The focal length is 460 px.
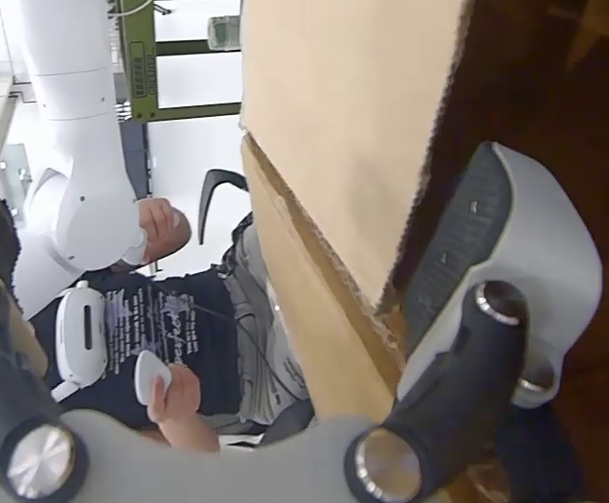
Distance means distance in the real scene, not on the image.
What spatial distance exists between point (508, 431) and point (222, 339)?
81.3 cm

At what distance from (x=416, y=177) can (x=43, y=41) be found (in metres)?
0.407

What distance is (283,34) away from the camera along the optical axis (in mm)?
142

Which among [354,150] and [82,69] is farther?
[82,69]

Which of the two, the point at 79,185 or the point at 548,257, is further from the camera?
the point at 79,185

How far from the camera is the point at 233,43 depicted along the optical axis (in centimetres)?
96.9

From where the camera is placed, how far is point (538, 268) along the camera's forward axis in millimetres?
85

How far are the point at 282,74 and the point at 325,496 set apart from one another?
128 millimetres

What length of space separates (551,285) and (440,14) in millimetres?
51

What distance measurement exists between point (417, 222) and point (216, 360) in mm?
789

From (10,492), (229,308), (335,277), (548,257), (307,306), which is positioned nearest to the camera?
(10,492)

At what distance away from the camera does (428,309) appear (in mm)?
93

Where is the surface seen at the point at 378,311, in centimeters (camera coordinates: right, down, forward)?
(2.0, 1.7, 14.1)

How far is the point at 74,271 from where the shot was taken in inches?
19.32

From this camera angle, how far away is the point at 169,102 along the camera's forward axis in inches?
39.20

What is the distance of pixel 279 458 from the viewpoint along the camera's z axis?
65mm

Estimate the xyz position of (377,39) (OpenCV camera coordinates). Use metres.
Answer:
(0.017, -0.048, 0.100)

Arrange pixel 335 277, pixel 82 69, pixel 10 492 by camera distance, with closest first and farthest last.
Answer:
pixel 10 492 → pixel 335 277 → pixel 82 69

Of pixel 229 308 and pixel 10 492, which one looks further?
pixel 229 308

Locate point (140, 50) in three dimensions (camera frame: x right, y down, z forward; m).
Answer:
(-0.284, -0.339, 0.706)

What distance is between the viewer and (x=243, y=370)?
2.880 feet

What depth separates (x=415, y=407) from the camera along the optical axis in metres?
0.072

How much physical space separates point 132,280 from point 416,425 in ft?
2.970
